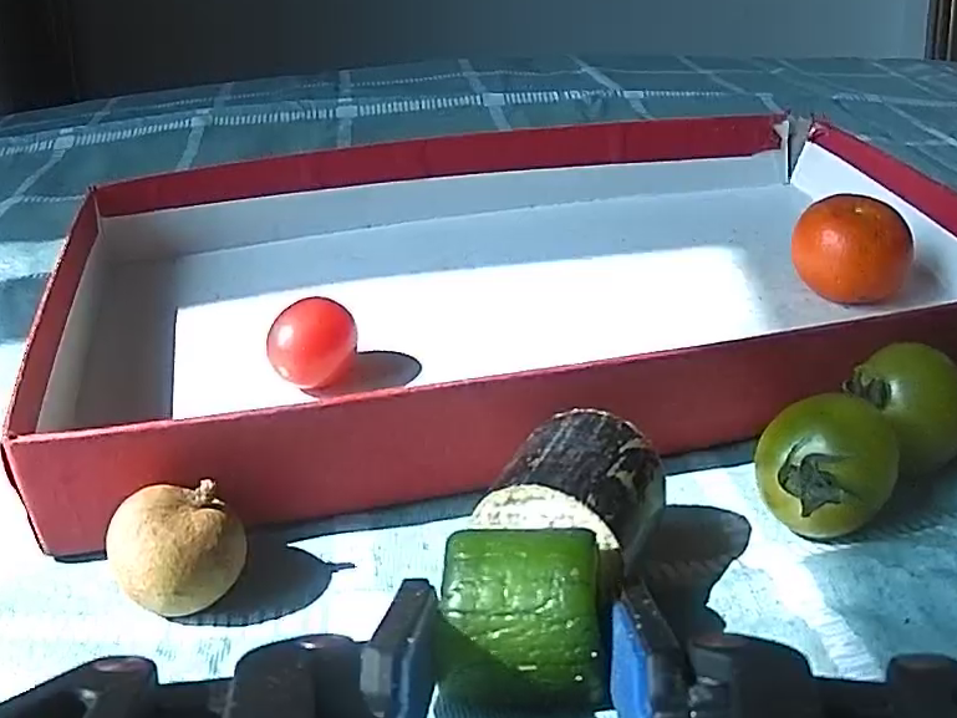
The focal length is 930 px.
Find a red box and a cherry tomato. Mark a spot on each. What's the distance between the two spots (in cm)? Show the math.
Red box: pixel (355, 446), depth ≈ 20.4 cm
Cherry tomato: pixel (311, 340), depth ≈ 25.4 cm
Gap in the image plane ≈ 3.3 cm
Depth gap = 25.4 - 20.4 = 5.0 cm
Total distance = √(gap in the image plane² + depth gap²) = √(3.3² + 5.0²) = 6.0 cm
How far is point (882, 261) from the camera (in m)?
0.304
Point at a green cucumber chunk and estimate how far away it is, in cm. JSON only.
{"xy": [523, 616], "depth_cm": 14.3}
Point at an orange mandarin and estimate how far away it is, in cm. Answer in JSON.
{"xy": [853, 249], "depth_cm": 30.4}
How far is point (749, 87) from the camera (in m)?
0.641
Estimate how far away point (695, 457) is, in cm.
24.0
